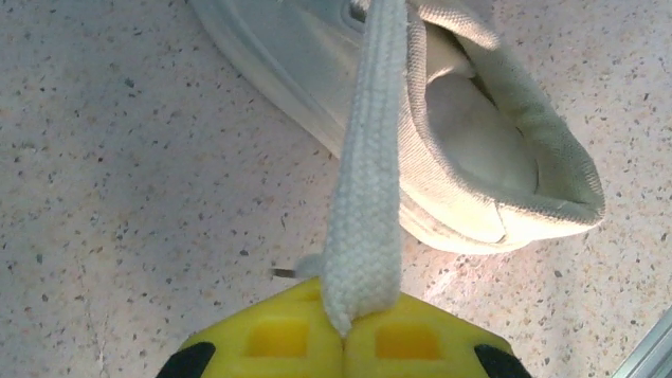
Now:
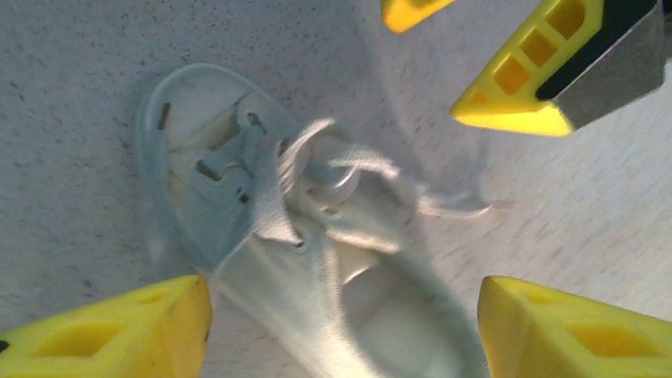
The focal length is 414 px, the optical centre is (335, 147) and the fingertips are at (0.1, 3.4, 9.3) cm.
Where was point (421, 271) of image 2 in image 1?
[518, 75]
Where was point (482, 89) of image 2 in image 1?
out of view
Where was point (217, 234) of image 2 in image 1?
[275, 26]
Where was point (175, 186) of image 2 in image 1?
out of view
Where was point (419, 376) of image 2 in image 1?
[498, 185]
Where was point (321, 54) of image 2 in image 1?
out of view
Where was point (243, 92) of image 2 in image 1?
out of view
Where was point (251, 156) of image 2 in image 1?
out of view
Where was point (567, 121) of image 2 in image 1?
out of view
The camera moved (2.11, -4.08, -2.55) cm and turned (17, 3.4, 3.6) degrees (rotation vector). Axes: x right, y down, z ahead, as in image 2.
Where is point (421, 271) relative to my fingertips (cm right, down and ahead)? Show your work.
In image 1: (518, 75)
Lens distortion: small
Corrected for the turn = (518, 75) rotated by (-17, -3.4, -3.6) degrees = (487, 189)
Parallax in y = 189 − 271 = -82 px
Pixels from centre = 189 − 147 = 42 px
Depth = (focal length × move down − pixels from centre × move ahead) ÷ parallax = (414 × (-4.08) − 42 × (-2.55)) ÷ (-82) = (-1689.12 − (-107.1)) ÷ (-82) = -1582.02 ÷ (-82) = 19.3 cm
Right of the camera = (x − centre x) × depth ÷ focal length = (421 − 335) × 19.3 ÷ 414 = 4.0 cm
Down from the camera = (y − centre y) × depth ÷ focal length = (271 − 147) × 19.3 ÷ 414 = 5.8 cm
Offset = (right, down, depth) − fingertips = (4.0, 5.8, 19.3) − (0.1, 3.4, 9.3) = (3.9, 2.4, 10.0) cm
Between the fingers? no
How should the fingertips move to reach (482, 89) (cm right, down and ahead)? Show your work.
In image 1: out of view, so can't triangulate
Estimated depth ≈ 14.0 cm
Right of the camera = (x − centre x) × depth ÷ focal length = (482 − 335) × 14.0 ÷ 414 = 5.0 cm
Down from the camera = (y − centre y) × depth ÷ focal length = (89 − 147) × 14.0 ÷ 414 = -2.0 cm
Offset = (right, down, depth) − fingertips = (5.0, -2.0, 14.0) − (0.1, 3.4, 9.3) = (4.9, -5.4, 4.7) cm
Between the fingers? no
